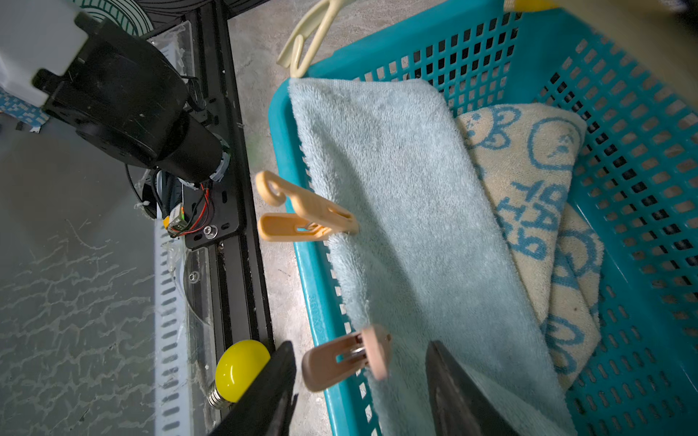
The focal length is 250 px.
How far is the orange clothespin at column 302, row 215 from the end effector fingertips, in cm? 5.7 centimeters
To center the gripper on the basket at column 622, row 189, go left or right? right
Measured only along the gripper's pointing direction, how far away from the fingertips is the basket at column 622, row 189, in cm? 11.9 centimeters
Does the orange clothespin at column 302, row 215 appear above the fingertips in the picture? yes
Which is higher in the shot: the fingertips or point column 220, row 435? the fingertips
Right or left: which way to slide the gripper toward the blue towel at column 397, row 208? right
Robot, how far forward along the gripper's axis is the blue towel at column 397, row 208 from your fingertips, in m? 0.096 meters
